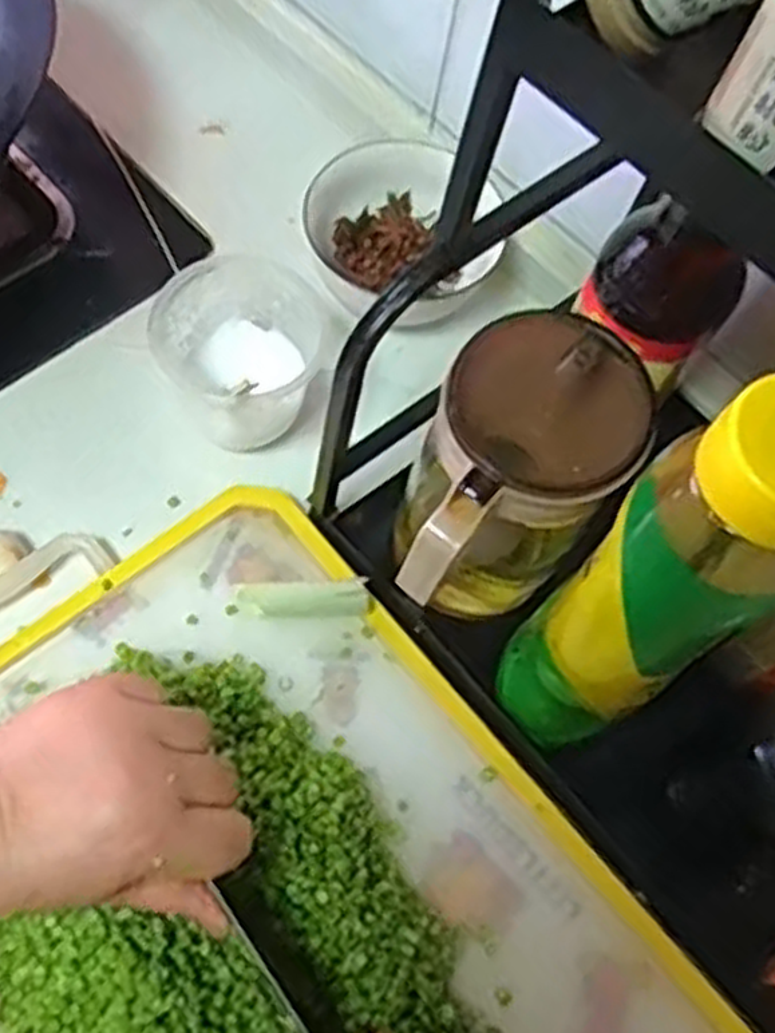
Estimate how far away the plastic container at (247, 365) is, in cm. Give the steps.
Edge pixels: (235, 254), (235, 452)
Actual size ≈ 10.9 cm
Apparent size = 452 - 254 = 198 px
Focal length ≈ 1000 px
Depth = focal length · actual size / apparent size = 1000 · 10.9 / 198 = 55.1 cm
